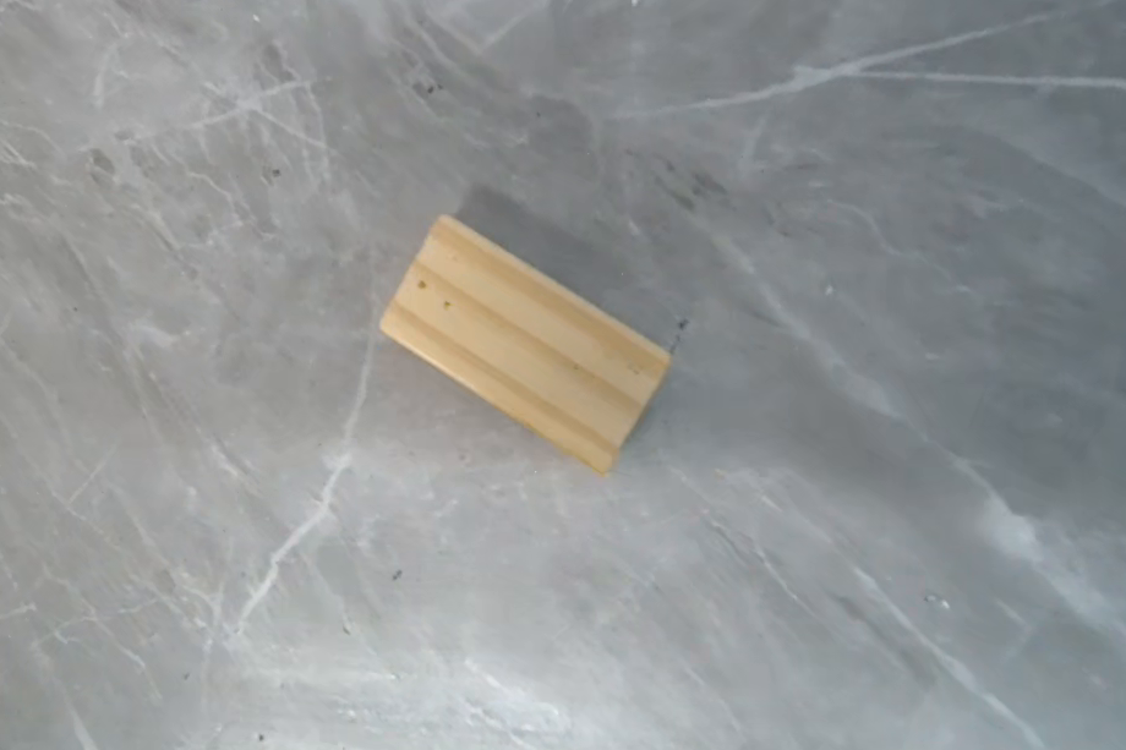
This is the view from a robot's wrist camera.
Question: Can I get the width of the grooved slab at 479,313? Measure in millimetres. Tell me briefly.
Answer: Maybe 29 mm.

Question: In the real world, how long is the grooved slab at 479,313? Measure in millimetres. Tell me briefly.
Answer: Probably 59 mm.

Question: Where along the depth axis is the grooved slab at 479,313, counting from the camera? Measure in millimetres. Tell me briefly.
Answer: Close to 184 mm.

